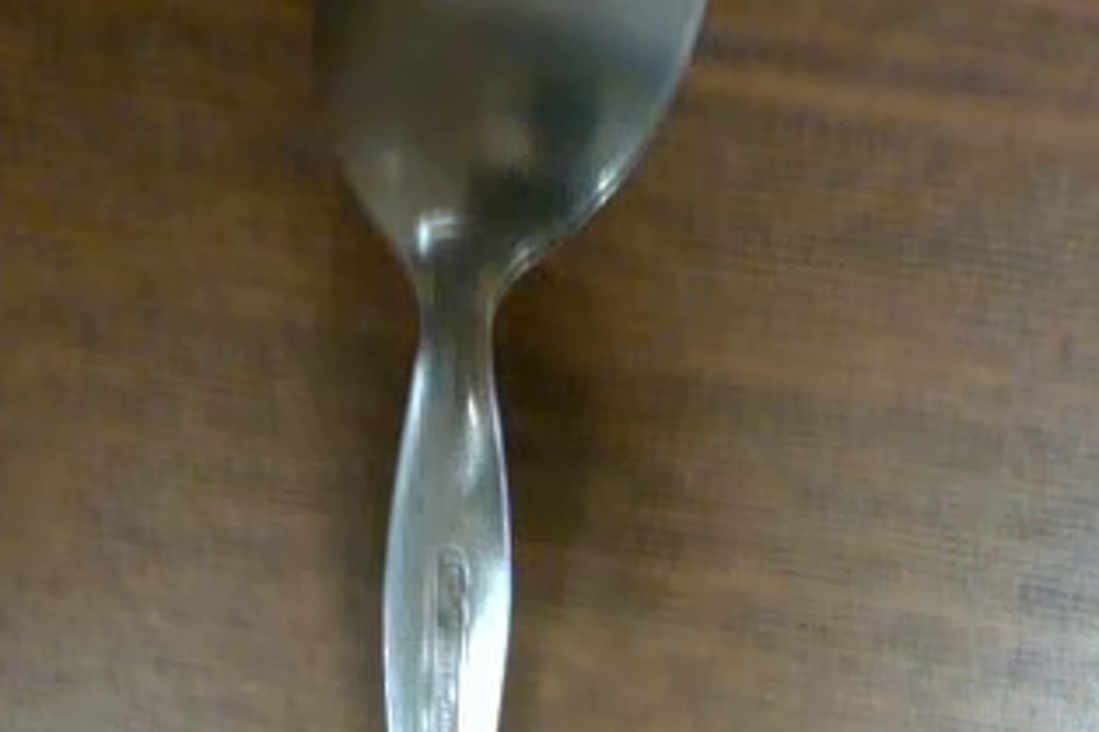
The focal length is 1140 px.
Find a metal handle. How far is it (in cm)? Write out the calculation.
Pixel: (449, 506)
Edges: (386, 635), (505, 635)
Apparent span = 505 - 386 = 119 px
Physical span: about 1.1 cm
Distance from the camera = focal length * physical span / apparent span = 1140 * 1.1 / 119 = 10.5 cm
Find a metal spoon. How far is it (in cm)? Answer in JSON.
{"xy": [512, 5], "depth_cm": 8.0}
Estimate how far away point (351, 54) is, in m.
0.084
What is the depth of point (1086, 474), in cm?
10.3
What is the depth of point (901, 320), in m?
0.098
